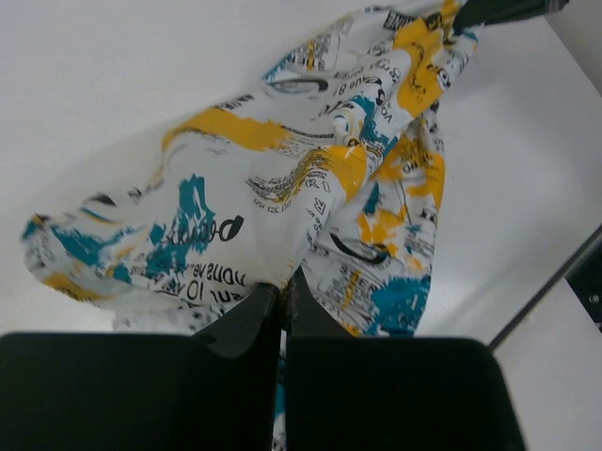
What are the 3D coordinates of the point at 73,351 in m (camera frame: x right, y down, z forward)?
(-0.021, 0.011, 0.033)

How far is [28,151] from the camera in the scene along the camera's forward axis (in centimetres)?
35.5

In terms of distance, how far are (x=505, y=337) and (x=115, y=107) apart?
53.7 cm

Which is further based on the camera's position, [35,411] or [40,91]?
[40,91]

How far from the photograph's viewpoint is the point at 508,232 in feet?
1.708

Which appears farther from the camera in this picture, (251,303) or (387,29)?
(387,29)

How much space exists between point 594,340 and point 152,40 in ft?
2.302

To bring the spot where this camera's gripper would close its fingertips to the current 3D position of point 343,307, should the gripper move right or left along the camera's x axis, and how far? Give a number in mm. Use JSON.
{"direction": "right", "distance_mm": 51}

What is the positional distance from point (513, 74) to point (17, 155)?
2.333ft

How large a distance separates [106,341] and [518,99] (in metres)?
0.721

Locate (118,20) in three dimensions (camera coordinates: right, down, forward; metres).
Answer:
(-0.210, -0.241, 0.421)

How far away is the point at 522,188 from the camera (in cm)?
55.3

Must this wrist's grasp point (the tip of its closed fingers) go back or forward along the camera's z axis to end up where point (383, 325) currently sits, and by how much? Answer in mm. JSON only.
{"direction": "forward", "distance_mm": 245}

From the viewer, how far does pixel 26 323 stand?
31.9cm

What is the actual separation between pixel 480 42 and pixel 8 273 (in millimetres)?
722

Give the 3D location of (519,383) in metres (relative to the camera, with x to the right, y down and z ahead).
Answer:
(0.272, 0.193, 0.454)

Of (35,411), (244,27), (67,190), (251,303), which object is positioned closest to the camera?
(35,411)

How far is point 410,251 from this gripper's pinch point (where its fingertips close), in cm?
29.7

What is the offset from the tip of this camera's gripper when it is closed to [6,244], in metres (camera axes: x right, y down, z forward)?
(-0.260, -0.002, 0.180)

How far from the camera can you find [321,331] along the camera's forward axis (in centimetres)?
8.2

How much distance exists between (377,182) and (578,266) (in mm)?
357

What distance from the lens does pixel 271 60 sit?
472 mm

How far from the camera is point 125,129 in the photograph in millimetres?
390

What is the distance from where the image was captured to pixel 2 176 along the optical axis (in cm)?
34.3

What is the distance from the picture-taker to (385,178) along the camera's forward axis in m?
0.439

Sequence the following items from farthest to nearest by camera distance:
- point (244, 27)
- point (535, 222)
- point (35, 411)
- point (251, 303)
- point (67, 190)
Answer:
1. point (535, 222)
2. point (244, 27)
3. point (67, 190)
4. point (251, 303)
5. point (35, 411)

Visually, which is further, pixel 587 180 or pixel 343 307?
pixel 587 180
